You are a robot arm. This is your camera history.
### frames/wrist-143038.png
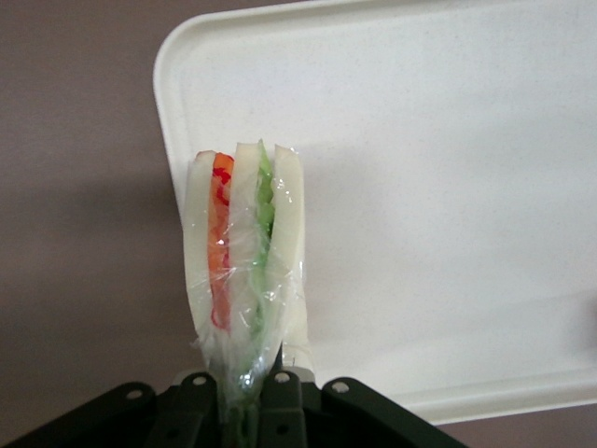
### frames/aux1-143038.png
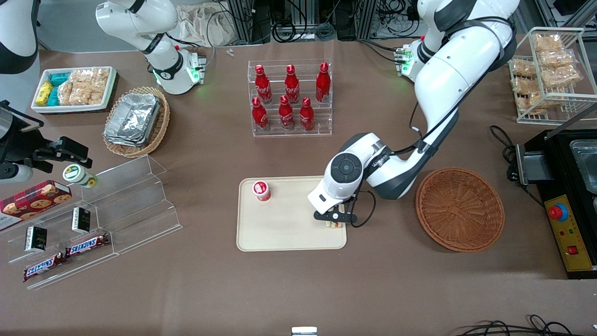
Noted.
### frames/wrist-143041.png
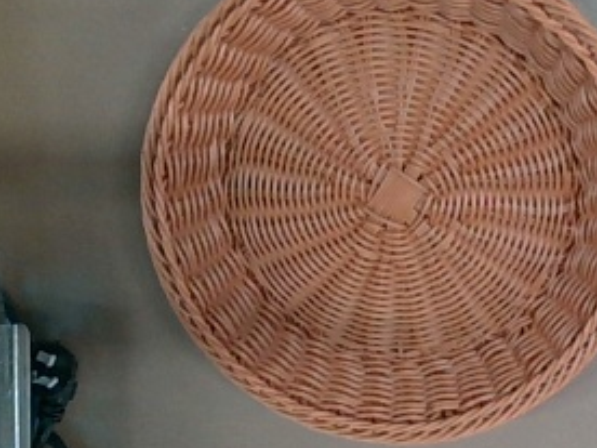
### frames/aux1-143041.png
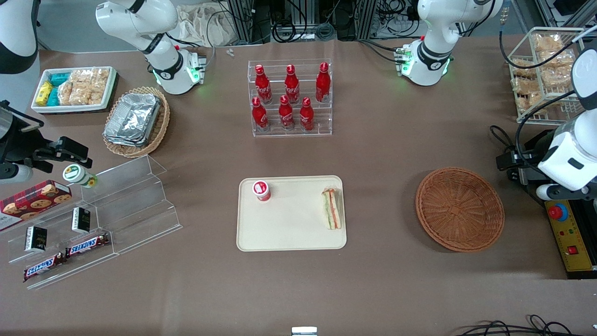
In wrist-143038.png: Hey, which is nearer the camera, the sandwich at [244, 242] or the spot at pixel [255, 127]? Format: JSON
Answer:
{"estimate": "sandwich at [244, 242]"}
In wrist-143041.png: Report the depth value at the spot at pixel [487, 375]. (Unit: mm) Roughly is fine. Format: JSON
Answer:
{"estimate_mm": 509}
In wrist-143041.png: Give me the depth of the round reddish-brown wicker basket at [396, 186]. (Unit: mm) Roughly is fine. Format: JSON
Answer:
{"estimate_mm": 514}
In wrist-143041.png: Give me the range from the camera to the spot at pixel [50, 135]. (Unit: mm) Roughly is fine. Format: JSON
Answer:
{"estimate_mm": 572}
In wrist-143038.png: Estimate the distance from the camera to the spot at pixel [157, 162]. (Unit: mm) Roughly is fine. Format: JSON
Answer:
{"estimate_mm": 215}
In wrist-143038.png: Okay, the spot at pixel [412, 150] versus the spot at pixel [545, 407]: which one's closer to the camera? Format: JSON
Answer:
{"estimate": "spot at pixel [412, 150]"}
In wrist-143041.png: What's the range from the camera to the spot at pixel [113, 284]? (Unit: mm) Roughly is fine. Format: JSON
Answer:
{"estimate_mm": 586}
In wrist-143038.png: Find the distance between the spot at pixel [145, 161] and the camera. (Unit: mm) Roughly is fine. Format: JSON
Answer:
{"estimate_mm": 215}
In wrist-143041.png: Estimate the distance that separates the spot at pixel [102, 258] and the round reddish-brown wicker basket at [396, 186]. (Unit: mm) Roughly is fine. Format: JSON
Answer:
{"estimate_mm": 207}
